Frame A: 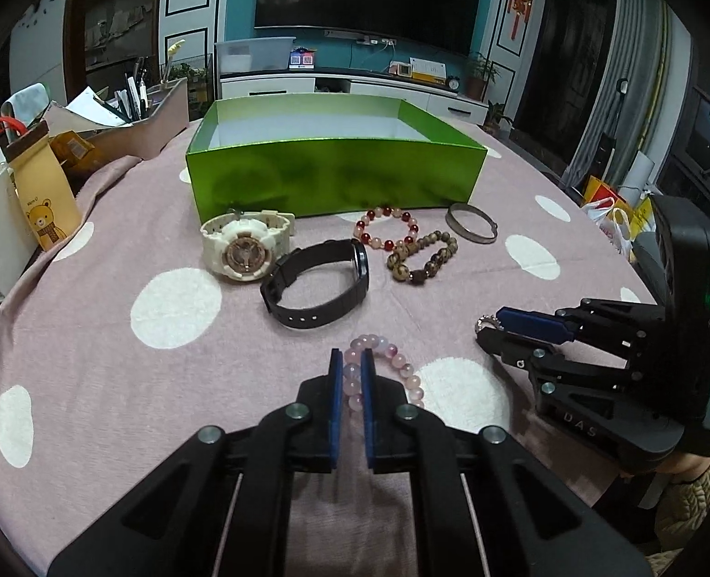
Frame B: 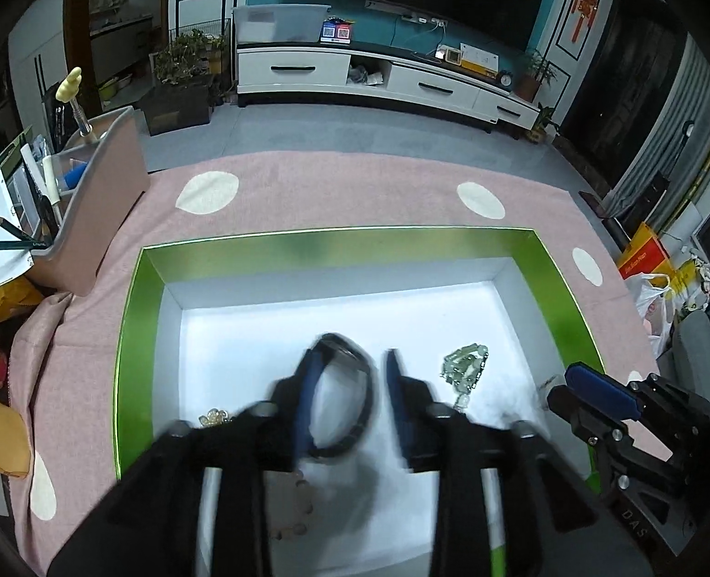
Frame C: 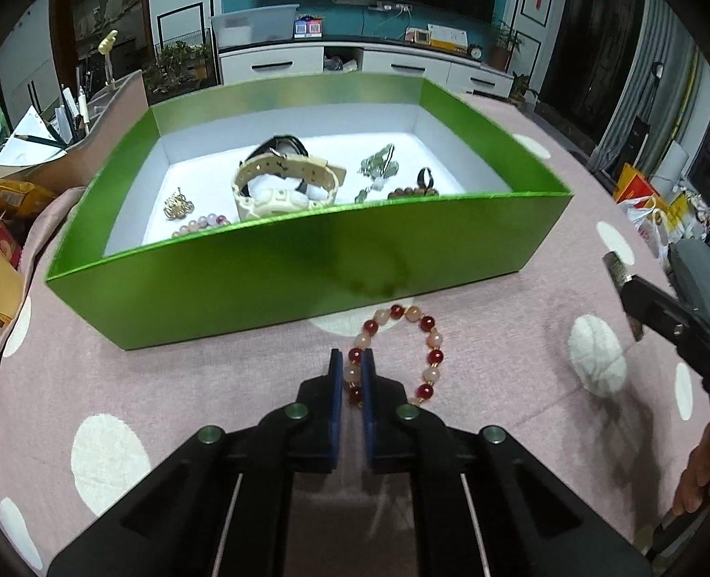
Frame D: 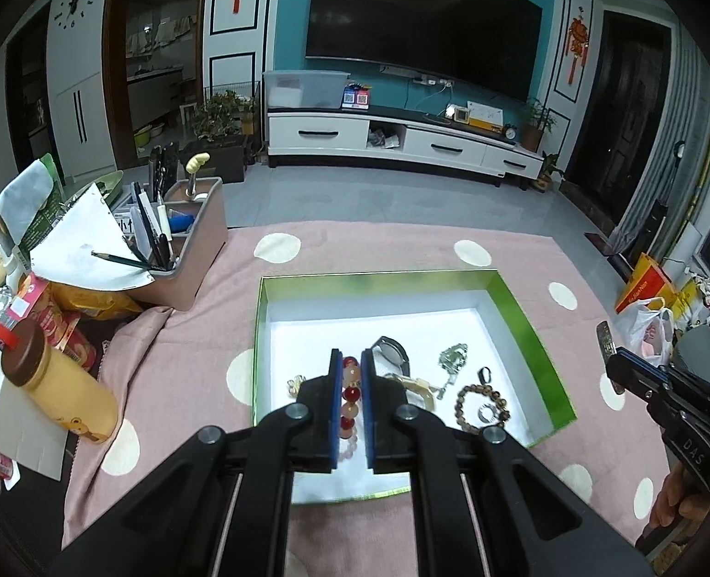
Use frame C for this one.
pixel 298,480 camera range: 10.3 centimetres.
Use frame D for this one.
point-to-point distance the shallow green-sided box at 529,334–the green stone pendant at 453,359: 9.1 centimetres.
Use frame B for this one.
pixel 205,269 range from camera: 15.0 centimetres.
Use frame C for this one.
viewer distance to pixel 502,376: 13.8 centimetres.
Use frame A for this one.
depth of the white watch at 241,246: 16.6 centimetres.
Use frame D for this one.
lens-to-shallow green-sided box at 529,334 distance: 25.9 centimetres.
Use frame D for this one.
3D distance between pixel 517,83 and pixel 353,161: 146.4 centimetres.
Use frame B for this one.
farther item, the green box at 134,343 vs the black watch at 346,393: The black watch.
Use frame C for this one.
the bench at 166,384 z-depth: 11.9 centimetres.
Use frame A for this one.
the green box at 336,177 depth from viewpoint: 21.8 centimetres.
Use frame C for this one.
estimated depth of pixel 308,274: 11.6 centimetres.
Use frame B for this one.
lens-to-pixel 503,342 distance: 21.3 centimetres.
